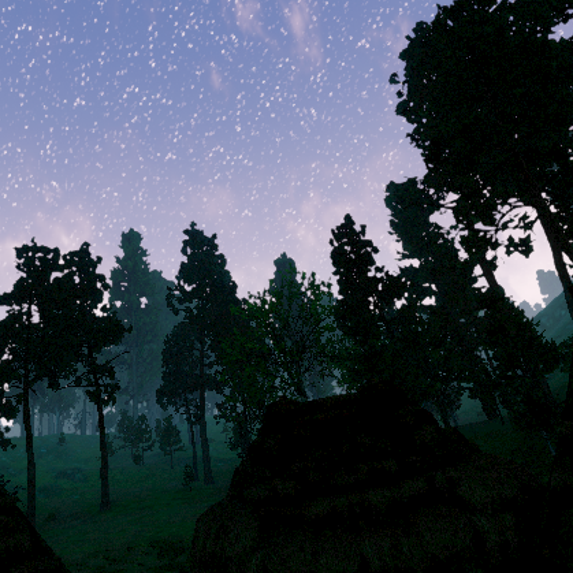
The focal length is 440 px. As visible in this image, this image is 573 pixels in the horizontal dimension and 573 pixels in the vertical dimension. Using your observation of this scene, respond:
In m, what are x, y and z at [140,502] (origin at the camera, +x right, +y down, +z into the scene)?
(-19.37, 28.19, 57.86)

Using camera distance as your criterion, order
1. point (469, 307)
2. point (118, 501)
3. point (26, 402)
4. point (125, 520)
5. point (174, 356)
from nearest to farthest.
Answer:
1. point (125, 520)
2. point (26, 402)
3. point (118, 501)
4. point (469, 307)
5. point (174, 356)

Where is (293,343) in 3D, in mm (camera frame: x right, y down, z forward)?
(668, 6956, 55026)

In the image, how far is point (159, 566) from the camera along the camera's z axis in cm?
2655

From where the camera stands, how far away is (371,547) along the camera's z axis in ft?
26.7

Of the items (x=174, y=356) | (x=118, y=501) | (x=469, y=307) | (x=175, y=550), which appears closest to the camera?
(x=175, y=550)

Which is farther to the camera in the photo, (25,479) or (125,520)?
(25,479)

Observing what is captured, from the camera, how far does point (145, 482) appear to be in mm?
70615

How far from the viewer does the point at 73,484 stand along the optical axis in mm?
73559

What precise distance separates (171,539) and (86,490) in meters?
44.9

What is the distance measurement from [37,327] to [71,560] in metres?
33.1

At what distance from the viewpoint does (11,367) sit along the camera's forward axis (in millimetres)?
55756

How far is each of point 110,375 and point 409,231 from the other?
50935 mm

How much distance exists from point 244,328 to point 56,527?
34.2m

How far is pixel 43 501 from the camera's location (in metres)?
67.1

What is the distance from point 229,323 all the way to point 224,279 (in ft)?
41.5

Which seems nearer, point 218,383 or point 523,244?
point 523,244

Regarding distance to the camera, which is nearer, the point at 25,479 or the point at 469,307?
the point at 469,307

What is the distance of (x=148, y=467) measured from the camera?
7941 centimetres

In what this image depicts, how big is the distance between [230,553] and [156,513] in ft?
150

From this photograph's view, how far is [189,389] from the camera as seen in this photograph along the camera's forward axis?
70.0 m

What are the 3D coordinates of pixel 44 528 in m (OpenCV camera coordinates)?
(-28.43, 28.20, 50.83)

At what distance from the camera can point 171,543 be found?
33120 millimetres
